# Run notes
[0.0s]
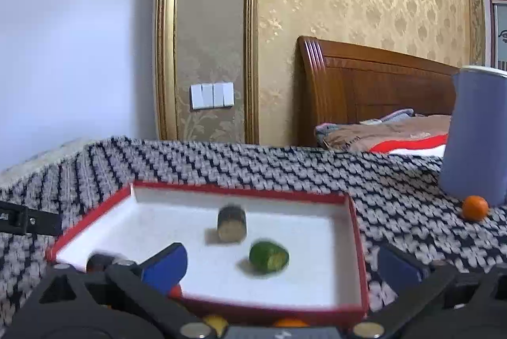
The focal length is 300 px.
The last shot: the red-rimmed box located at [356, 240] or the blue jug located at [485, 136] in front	red-rimmed box
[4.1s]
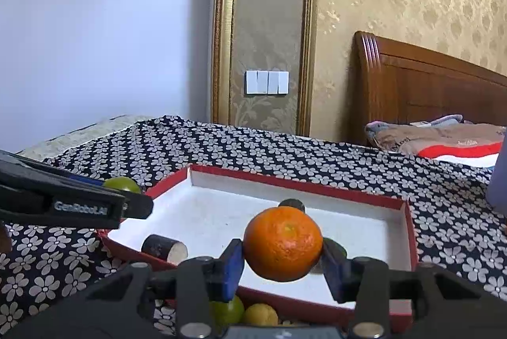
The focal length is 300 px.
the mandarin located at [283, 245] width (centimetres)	3.8
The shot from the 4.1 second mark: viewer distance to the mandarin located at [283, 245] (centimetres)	12.9
